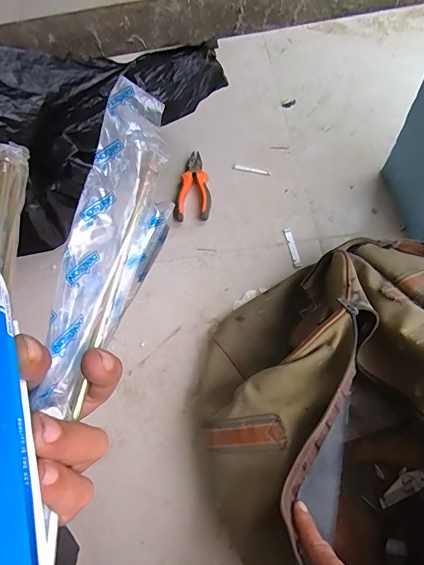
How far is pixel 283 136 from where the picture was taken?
78.2cm

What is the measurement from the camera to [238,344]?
1.856 ft

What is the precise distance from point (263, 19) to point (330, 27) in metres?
0.296

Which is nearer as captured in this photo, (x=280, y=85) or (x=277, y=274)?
(x=277, y=274)

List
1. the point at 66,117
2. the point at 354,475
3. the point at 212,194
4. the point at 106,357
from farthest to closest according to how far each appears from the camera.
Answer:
the point at 212,194 > the point at 66,117 > the point at 354,475 > the point at 106,357

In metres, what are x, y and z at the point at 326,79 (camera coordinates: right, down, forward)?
(0.248, -0.442, 0.839)

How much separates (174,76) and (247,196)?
9.38 inches

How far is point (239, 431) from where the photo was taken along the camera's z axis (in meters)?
0.449

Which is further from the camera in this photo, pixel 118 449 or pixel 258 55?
pixel 258 55

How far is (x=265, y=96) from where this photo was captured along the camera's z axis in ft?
2.759

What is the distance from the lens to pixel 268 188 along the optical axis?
72.7cm

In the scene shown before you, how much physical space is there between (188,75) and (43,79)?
0.689 ft

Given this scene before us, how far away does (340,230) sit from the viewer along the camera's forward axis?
26.58 inches

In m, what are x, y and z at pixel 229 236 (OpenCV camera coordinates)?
(0.030, -0.082, 0.685)

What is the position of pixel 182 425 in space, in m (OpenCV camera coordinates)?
(-0.042, 0.205, 0.551)

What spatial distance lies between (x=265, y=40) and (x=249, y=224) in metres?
0.530

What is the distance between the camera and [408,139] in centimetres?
61.2

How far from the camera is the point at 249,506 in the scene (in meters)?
0.424

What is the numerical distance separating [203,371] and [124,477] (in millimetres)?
179

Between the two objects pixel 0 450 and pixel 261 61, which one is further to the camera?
pixel 261 61

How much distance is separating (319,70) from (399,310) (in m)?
0.618

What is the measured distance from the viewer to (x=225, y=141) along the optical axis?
78.1 cm

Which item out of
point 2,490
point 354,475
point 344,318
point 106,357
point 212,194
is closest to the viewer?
point 2,490
